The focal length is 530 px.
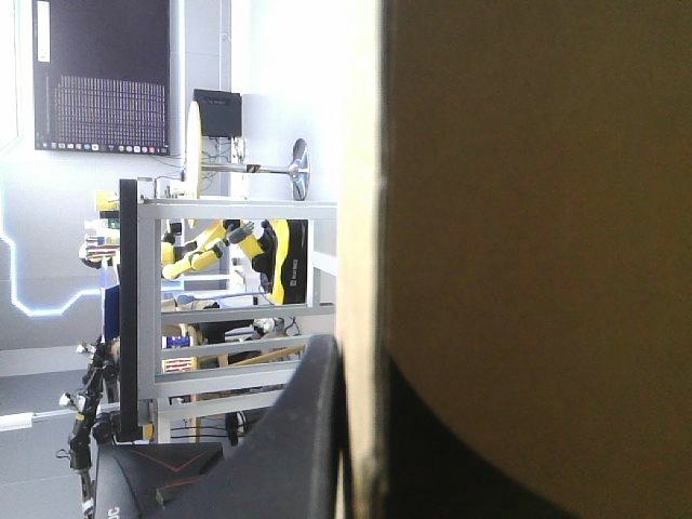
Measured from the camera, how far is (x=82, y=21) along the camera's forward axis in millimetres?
4038

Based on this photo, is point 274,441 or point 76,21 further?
point 76,21

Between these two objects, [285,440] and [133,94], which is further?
[133,94]

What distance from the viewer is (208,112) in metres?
4.221

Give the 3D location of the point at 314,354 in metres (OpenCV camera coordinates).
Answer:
(-0.005, 0.024, 0.104)

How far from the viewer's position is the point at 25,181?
3935 mm

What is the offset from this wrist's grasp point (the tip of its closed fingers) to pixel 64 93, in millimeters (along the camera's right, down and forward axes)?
(-2064, -1071, 3900)

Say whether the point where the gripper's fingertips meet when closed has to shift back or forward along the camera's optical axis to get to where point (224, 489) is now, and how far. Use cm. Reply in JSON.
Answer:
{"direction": "back", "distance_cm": 5.6}

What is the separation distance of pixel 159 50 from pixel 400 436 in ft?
15.325

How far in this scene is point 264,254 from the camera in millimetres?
2672

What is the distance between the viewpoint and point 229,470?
0.225 ft

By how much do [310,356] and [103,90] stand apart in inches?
178.75

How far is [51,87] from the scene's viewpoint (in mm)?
3987

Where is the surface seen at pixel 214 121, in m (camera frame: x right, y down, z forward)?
(-1.004, -0.882, 4.240)

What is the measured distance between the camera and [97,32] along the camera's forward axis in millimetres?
4078

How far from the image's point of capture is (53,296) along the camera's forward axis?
13.344 feet

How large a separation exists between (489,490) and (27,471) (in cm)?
365.5

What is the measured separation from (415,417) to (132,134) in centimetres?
454.2

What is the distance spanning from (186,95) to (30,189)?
4.418 ft

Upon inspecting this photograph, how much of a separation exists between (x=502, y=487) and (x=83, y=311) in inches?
180.93

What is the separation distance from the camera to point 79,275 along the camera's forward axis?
4.126m

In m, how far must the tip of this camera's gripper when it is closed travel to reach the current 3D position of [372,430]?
0.042

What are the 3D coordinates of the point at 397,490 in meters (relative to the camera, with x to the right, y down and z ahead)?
(0.006, 0.030, 0.063)

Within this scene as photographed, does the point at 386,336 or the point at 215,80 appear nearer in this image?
the point at 386,336
